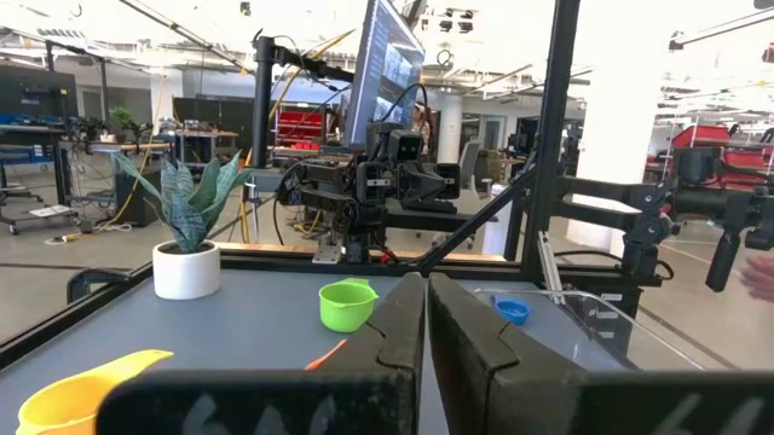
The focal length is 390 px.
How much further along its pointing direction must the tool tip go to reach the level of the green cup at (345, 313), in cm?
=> Estimated 35.5 centimetres.
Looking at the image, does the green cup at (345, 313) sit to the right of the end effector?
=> No
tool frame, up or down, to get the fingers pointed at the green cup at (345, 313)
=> It's down in the gripper's frame.
